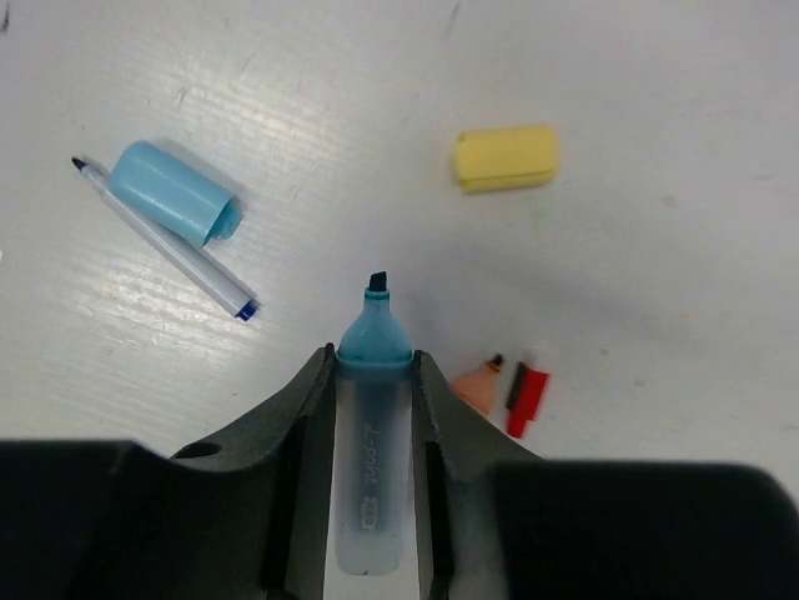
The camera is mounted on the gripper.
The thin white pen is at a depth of 20.0 cm.
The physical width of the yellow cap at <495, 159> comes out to 2.3 cm.
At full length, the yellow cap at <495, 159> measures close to 4.2 cm.
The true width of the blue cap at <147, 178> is 2.3 cm.
